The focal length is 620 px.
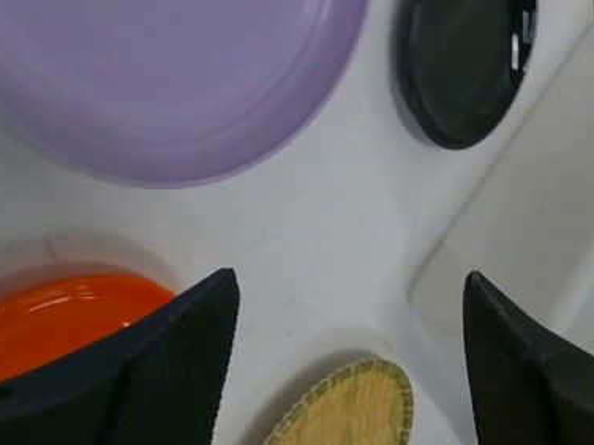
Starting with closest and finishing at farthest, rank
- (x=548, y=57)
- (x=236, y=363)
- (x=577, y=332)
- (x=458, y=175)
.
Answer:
(x=236, y=363)
(x=458, y=175)
(x=548, y=57)
(x=577, y=332)

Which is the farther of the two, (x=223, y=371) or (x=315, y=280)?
(x=315, y=280)

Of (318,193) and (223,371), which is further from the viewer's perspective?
(318,193)

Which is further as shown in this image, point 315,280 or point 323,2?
point 315,280

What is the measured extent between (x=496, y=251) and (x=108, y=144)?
28.0cm

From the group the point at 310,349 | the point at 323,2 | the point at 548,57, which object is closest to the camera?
the point at 323,2

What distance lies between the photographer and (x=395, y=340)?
47.6 centimetres

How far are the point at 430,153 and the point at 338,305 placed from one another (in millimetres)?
123

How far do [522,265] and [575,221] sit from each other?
1.86 inches

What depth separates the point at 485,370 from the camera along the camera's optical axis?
0.360 feet

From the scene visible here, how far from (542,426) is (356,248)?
0.332 m

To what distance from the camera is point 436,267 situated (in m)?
0.457

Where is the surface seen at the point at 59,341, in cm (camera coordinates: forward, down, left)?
(27.3, 5.0, 9.8)

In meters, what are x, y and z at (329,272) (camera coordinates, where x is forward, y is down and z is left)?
(0.395, 0.031, -0.021)

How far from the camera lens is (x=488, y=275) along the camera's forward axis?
423mm

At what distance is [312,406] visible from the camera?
1.311ft

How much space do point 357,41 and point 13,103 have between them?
6.30 inches

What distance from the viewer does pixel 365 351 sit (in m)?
0.453

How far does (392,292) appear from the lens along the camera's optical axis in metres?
0.451

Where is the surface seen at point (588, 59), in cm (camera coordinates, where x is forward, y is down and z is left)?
(49.9, -14.0, -24.8)

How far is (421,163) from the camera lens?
0.425 metres

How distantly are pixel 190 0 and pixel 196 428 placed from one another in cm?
20.5

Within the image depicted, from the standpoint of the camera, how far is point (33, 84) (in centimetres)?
24.1
